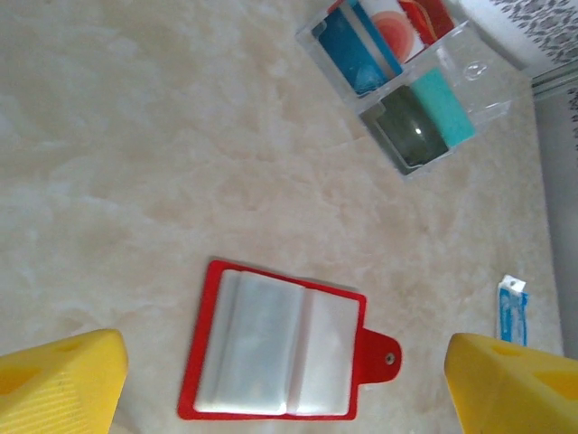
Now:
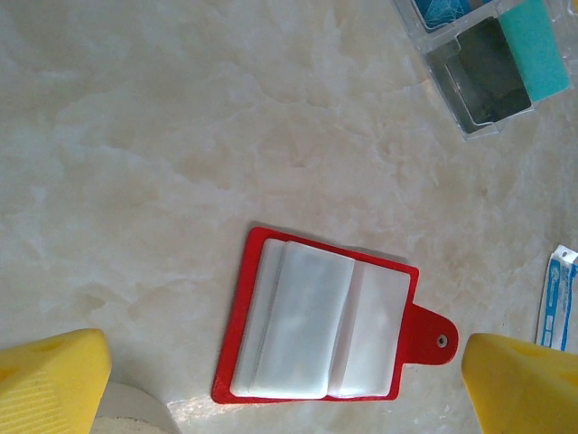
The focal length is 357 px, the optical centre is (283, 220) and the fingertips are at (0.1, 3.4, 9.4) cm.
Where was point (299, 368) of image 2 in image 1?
[257, 385]
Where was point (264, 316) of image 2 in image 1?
[223, 338]
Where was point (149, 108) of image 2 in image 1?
[123, 166]
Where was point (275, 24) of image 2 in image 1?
[227, 100]
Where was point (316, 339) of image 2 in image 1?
[272, 358]
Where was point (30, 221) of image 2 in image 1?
[23, 257]
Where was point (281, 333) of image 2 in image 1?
[238, 352]
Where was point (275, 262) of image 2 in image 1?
[232, 290]
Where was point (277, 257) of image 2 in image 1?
[233, 285]
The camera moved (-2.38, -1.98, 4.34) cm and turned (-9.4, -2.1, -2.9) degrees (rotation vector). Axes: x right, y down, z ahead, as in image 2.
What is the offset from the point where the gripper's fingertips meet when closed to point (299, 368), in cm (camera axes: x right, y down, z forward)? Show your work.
Match in image 1: (257, 385)
Lens distortion: small
Corrected for the turn = (257, 385) rotated by (9.4, 2.1, 2.9) degrees = (265, 317)
Parallax in y = 317 - 368 = -51 px
Pixels from centre = 317 - 220 = 97 px
Depth = (focal length · move down - pixels from centre · move ahead) / parallax = (357 · (-1.98) - 97 · 4.34) / (-51) = (-706.86 - 420.98) / (-51) = -1127.84 / (-51) = 22.1 cm
Right of the camera = (x - centre x) · depth / focal length = (299 - 283) · 22.1 / 357 = 1.0 cm
Down from the camera = (y - centre y) · depth / focal length = (368 - 220) · 22.1 / 357 = 9.2 cm
Offset = (right, down, depth) - fingertips = (1.0, 9.2, 22.1) - (0.1, 3.4, 9.4) = (0.9, 5.8, 12.7) cm
Between the fingers? no
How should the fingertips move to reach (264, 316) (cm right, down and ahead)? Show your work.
Match in image 1: (223, 338)
Lens distortion: small
Corrected for the turn = (223, 338) rotated by (9.4, 2.1, 2.9) degrees = (234, 273)
Parallax in y = 273 - 316 = -43 px
Pixels from centre = 273 - 220 = 53 px
Depth = (focal length · move down - pixels from centre · move ahead) / parallax = (357 · (-1.98) - 53 · 4.34) / (-43) = (-706.86 - 230.02) / (-43) = -936.88 / (-43) = 21.8 cm
Right of the camera = (x - centre x) · depth / focal length = (264 - 283) · 21.8 / 357 = -1.2 cm
Down from the camera = (y - centre y) · depth / focal length = (316 - 220) · 21.8 / 357 = 5.9 cm
Offset = (right, down, depth) - fingertips = (-1.2, 5.9, 21.8) - (0.1, 3.4, 9.4) = (-1.3, 2.5, 12.4) cm
Between the fingers? no
